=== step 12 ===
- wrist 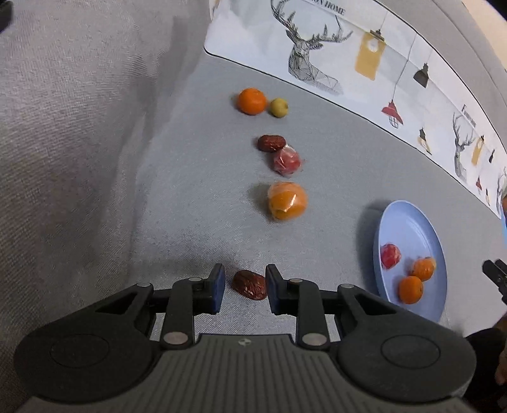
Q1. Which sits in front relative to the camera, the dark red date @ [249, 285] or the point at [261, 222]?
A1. The dark red date @ [249, 285]

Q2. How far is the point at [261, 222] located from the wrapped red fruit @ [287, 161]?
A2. About 7.4 cm

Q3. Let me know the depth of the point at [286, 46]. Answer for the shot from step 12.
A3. About 37.2 cm

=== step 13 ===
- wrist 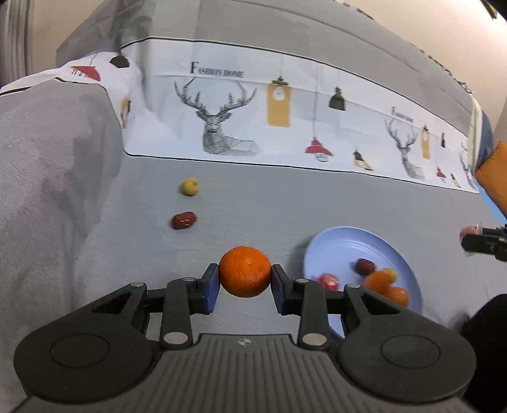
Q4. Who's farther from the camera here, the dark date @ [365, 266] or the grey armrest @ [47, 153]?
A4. The dark date

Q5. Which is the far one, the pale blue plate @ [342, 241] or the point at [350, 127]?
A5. The point at [350, 127]

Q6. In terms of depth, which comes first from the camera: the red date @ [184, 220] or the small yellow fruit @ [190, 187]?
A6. The red date

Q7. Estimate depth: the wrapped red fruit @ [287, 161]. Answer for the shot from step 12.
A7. About 24.9 cm

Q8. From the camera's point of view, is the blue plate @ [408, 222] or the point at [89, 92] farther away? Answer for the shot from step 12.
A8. The blue plate @ [408, 222]

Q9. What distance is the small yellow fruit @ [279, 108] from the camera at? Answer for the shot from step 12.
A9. About 28.9 cm

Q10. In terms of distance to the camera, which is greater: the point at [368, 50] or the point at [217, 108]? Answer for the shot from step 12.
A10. The point at [368, 50]

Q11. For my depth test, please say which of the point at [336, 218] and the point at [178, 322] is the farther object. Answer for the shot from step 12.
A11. The point at [336, 218]

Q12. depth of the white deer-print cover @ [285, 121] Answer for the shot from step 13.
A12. About 53.7 cm

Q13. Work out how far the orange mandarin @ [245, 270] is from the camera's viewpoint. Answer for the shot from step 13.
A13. About 14.1 cm

